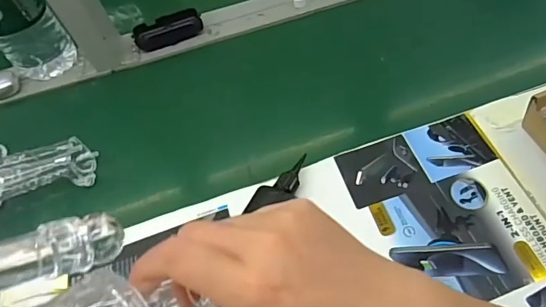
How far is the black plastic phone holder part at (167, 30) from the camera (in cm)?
73.2
